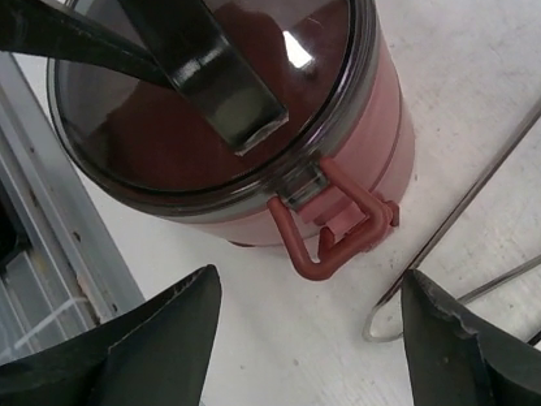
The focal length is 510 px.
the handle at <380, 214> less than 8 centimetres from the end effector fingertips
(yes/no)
yes
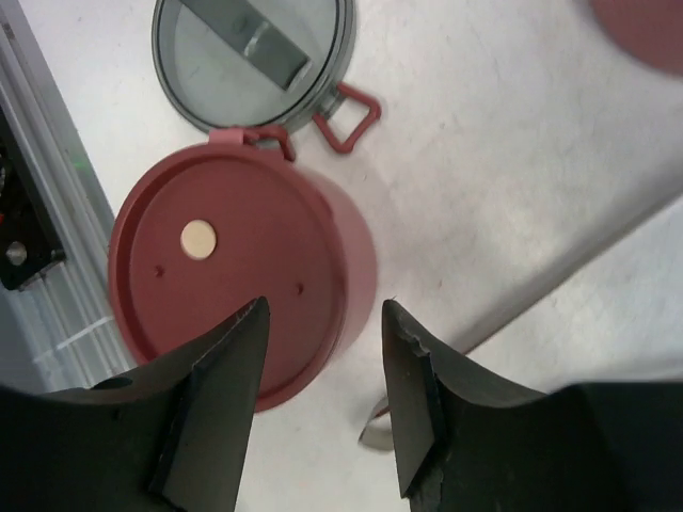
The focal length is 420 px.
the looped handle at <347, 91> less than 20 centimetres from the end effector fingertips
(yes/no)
yes
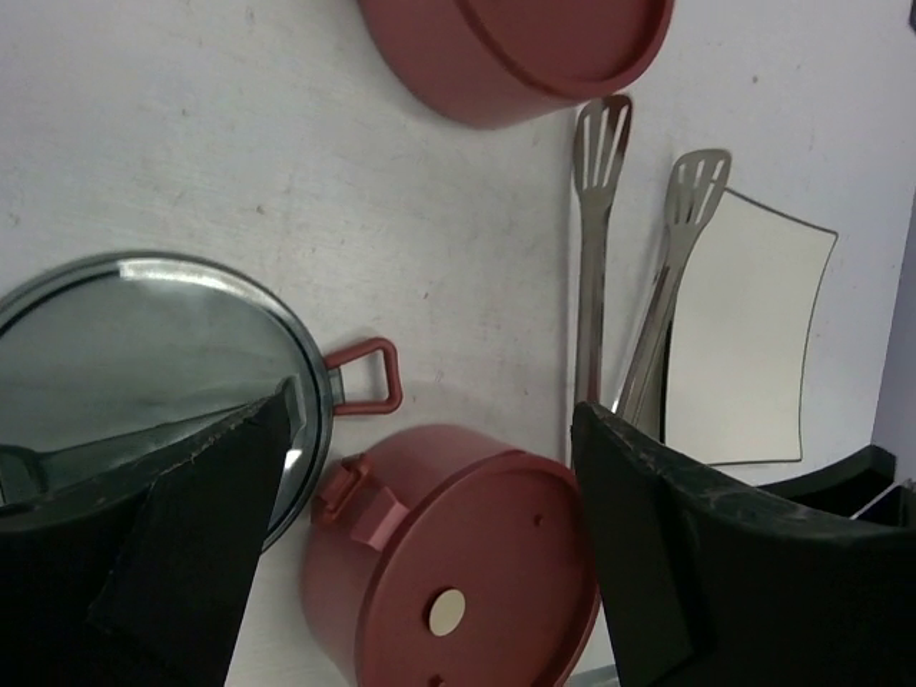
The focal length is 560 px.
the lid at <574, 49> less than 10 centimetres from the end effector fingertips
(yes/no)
no
